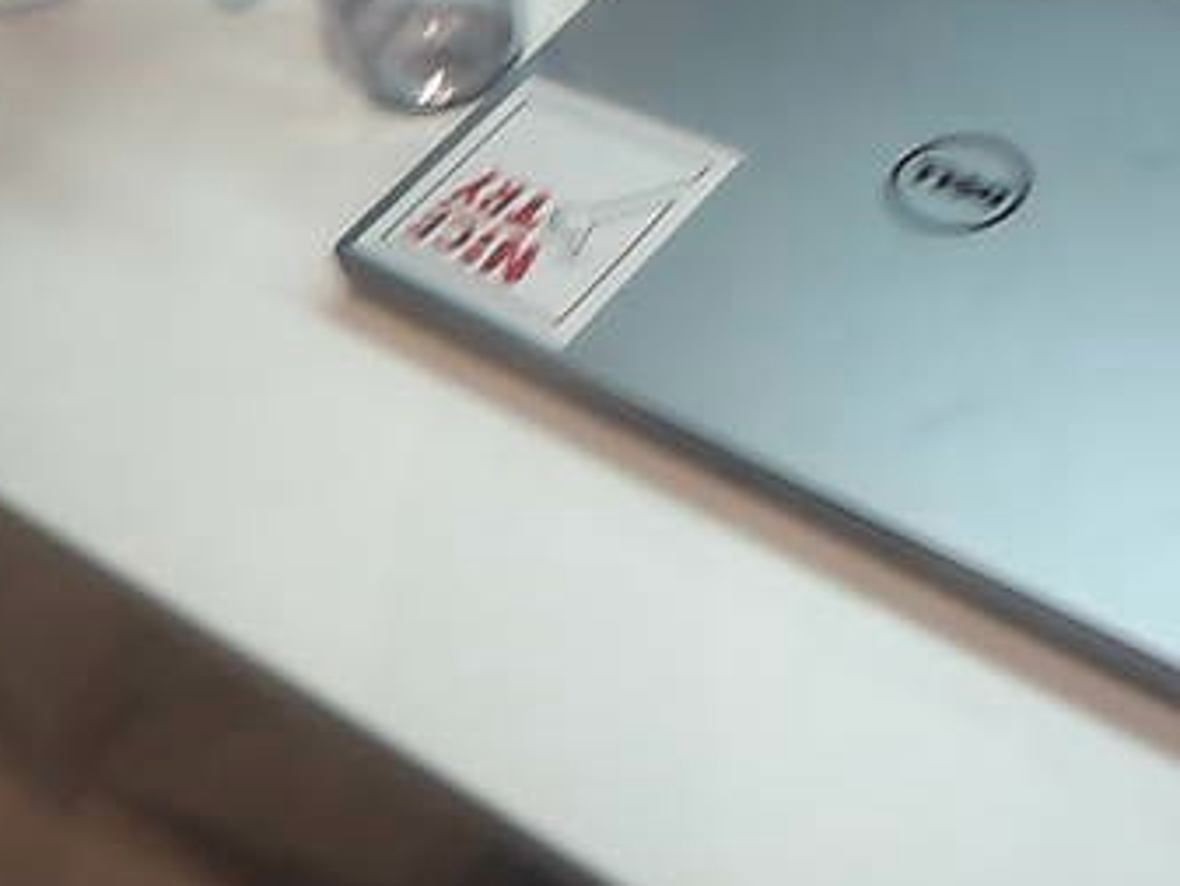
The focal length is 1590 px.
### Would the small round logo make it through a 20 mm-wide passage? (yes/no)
no

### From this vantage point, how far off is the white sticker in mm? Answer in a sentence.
The white sticker sits about 502 mm away.

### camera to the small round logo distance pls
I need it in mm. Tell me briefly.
About 470 mm from the camera.

